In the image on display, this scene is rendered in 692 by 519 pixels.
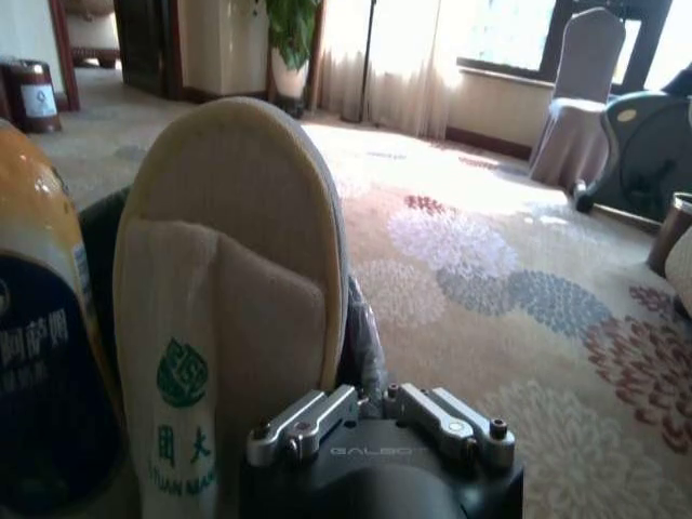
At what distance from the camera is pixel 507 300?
1.238 metres

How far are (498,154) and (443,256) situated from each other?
6.377 ft

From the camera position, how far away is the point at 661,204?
204.0cm

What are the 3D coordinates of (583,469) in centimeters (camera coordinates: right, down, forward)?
(50.2, 33.0, 75.5)

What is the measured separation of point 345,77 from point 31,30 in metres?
2.304

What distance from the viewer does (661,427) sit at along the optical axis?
2.866ft

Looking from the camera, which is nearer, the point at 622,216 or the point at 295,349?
the point at 295,349

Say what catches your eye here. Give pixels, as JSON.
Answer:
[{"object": "slipper", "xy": [234, 291]}, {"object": "bottle", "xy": [43, 377]}]

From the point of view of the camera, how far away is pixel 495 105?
300.9 centimetres

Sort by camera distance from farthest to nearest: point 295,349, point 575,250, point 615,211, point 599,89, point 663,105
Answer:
point 599,89
point 615,211
point 663,105
point 575,250
point 295,349

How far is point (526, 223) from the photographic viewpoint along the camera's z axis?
72.26 inches

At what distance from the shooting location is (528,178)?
2534 millimetres

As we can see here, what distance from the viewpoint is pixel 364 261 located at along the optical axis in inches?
51.62

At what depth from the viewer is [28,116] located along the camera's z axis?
6.163ft

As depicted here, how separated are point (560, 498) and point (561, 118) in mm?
2285

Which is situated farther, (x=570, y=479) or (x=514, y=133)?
(x=514, y=133)

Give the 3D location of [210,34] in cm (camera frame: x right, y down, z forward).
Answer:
(-115.7, -143.2, 288.6)

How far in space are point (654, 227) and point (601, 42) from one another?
1187 millimetres
